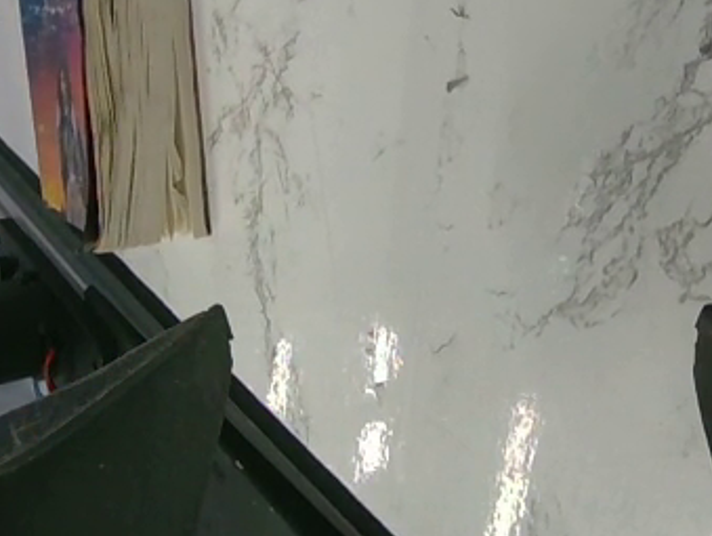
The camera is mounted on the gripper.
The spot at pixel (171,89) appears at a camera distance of 34 cm.
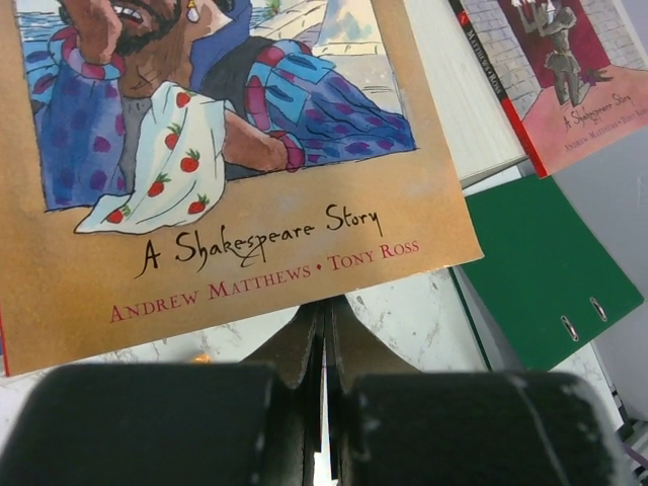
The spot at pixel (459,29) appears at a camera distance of 21 cm.
